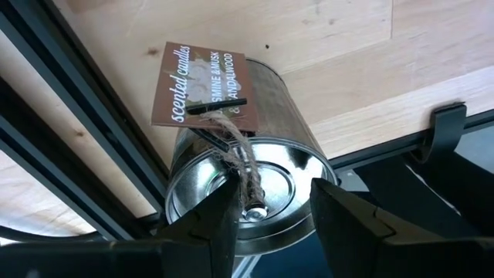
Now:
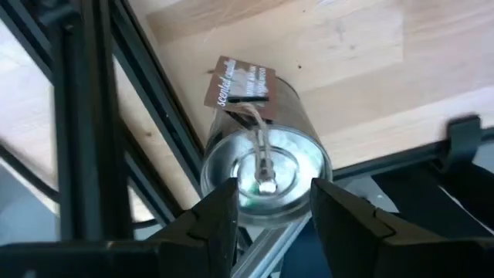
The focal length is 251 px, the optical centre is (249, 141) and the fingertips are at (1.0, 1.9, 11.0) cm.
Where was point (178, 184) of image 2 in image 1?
[124, 192]
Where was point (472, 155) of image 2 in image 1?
[455, 144]
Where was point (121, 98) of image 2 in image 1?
[28, 90]
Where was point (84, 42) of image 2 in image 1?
out of view
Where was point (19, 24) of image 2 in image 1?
out of view
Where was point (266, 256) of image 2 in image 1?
[236, 271]
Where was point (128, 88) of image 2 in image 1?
[34, 76]
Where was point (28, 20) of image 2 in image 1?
out of view
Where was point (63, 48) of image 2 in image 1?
out of view
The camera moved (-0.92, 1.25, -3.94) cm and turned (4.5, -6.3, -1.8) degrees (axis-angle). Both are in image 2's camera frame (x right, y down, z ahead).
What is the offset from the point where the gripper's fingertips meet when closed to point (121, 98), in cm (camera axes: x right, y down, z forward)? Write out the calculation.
In image 1: (28, 90)
Lens distortion: small
Corrected for the turn = (28, 90) rotated by (-4.5, 6.3, 1.8) degrees = (76, 108)
Parallax in x = 76 − 121 = -45 px
Pixels from centre = 76 − 249 = -173 px
Depth = (focal length × move right − pixels from centre × move ahead) ÷ parallax = (251 × (-0.92) − (-173) × (-3.94)) ÷ (-45) = (-230.92 − 681.62) ÷ (-45) = -912.54 ÷ (-45) = 20.3 cm
Right of the camera = (x − centre x) × depth ÷ focal length = (121 − 249) × 20.3 ÷ 251 = -10.4 cm
Down from the camera = (y − centre y) × depth ÷ focal length = (98 − 141) × 20.3 ÷ 251 = -3.5 cm
From the fingertips = (right, down, depth) − fingertips = (-10.4, -3.5, 20.3) − (1.0, 1.9, 11.0) = (-11.4, -5.4, 9.3) cm
Between the fingers? no
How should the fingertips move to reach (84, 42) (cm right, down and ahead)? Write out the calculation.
In image 1: out of view, so can't triangulate
Depth ≈ 14.0 cm
Right of the camera = (x − centre x) × depth ÷ focal length = (84 − 249) × 14.0 ÷ 251 = -9.2 cm
Down from the camera = (y − centre y) × depth ÷ focal length = (42 − 141) × 14.0 ÷ 251 = -5.5 cm
From the fingertips = (right, down, depth) − fingertips = (-9.2, -5.5, 14.0) − (1.0, 1.9, 11.0) = (-10.2, -7.4, 3.0) cm
Between the fingers? no
